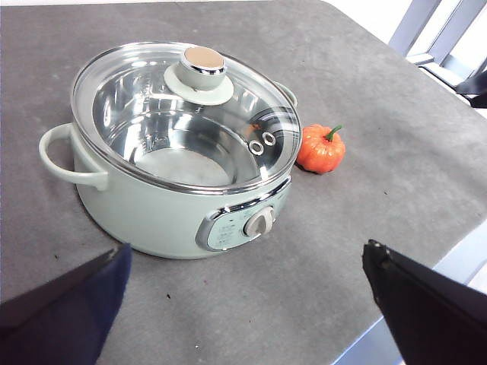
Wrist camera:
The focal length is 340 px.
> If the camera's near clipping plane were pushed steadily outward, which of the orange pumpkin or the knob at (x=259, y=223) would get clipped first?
The knob.
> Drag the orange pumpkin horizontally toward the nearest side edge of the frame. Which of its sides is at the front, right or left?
Right.
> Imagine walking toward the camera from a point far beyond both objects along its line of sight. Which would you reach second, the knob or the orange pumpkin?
The knob.
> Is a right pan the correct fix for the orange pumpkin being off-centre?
Yes.
